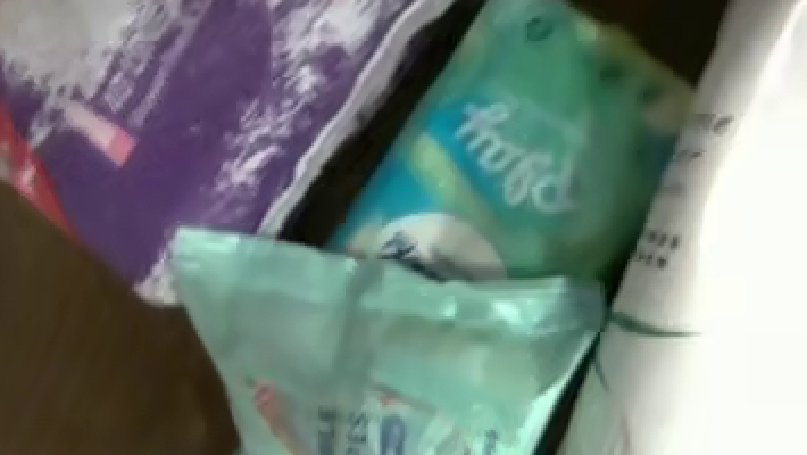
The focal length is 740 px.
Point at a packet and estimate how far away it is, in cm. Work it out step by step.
Pixel: (514, 183)
Edge pixels: (459, 277), (618, 33)
Span in pixels = √((618 - 459)² + (277 - 33)²) = 291 px
Physical span ≈ 5.8 cm
Depth = focal length × physical span / span in pixels = 740 × 5.8 / 291 = 14.7 cm
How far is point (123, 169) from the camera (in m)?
0.145
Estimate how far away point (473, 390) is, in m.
0.138
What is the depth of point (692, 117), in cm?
12.9
